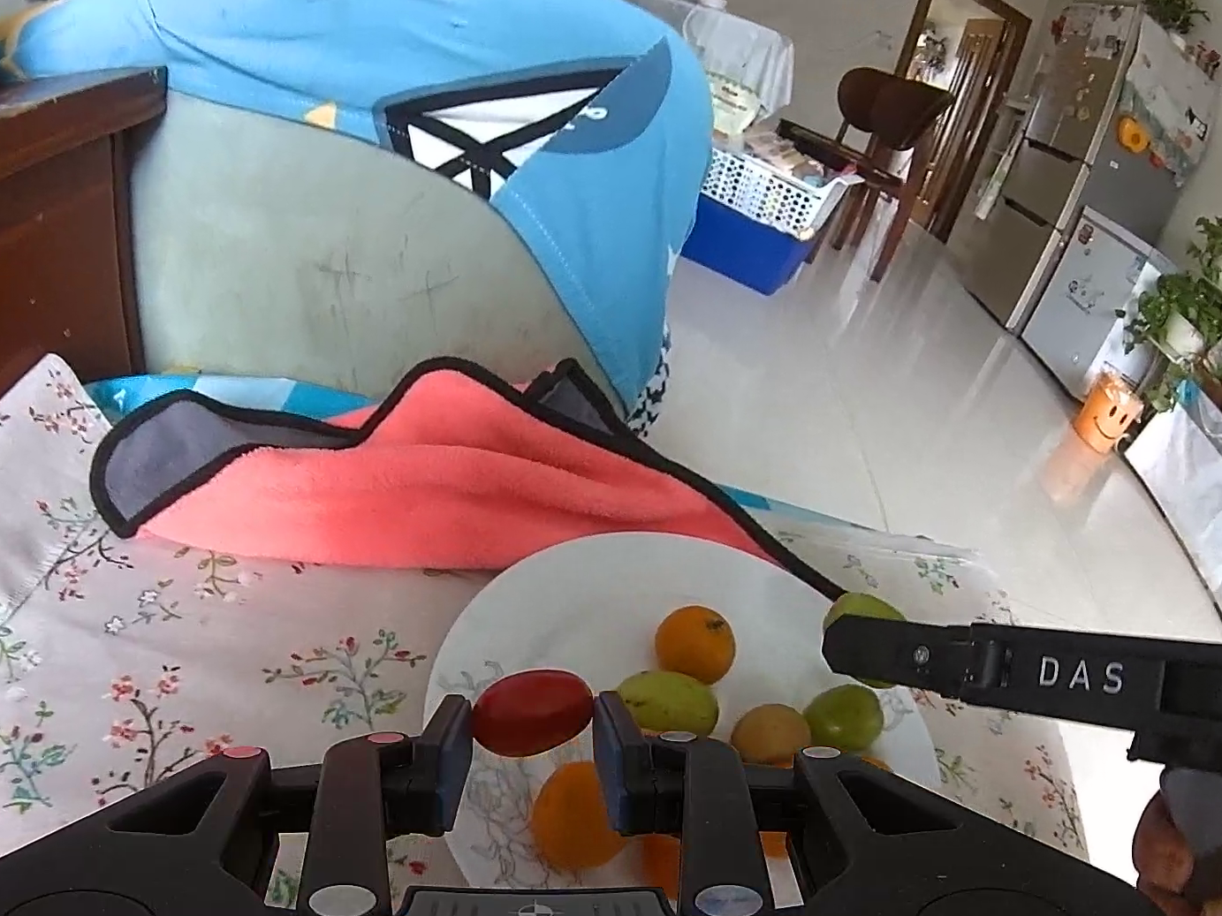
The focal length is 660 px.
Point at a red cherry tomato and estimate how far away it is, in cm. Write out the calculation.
Location: (533, 714)
Opposite edges: (524, 672), (540, 752)
Size in pixels = √((540 - 524)² + (752 - 672)²) = 82 px
True size ≈ 1.8 cm
Depth = focal length · true size / size in pixels = 660 · 1.8 / 82 = 14.5 cm
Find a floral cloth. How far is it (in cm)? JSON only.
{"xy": [51, 647], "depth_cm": 20.4}
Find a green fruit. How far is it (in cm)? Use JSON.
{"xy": [667, 702], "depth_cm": 21.5}
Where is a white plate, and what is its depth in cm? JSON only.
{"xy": [581, 594], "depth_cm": 26.7}
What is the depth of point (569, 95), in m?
0.244
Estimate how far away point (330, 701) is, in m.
0.219
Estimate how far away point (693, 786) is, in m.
0.087
